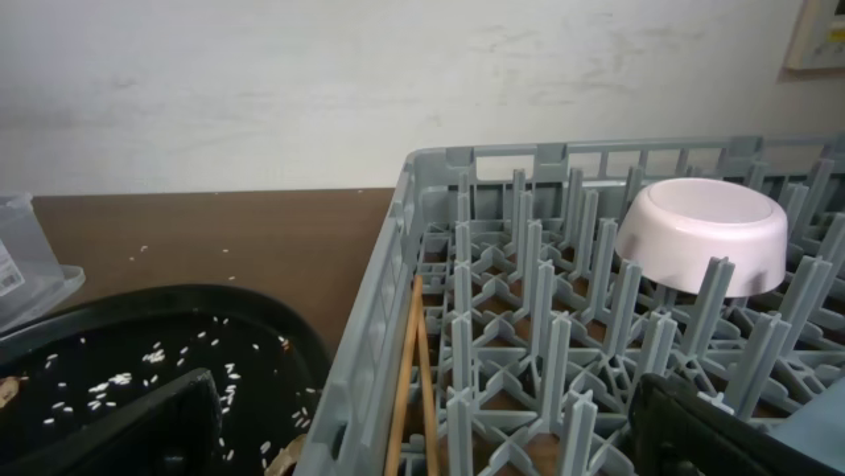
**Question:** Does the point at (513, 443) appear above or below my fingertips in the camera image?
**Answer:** Below.

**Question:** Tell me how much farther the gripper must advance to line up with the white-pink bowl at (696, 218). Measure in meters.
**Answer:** 0.209 m.

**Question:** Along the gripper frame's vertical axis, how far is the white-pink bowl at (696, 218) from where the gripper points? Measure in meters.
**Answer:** 0.043 m down.

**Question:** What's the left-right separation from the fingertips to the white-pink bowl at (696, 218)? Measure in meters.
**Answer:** 0.195 m right.

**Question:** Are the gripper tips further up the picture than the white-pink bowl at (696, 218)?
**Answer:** No.

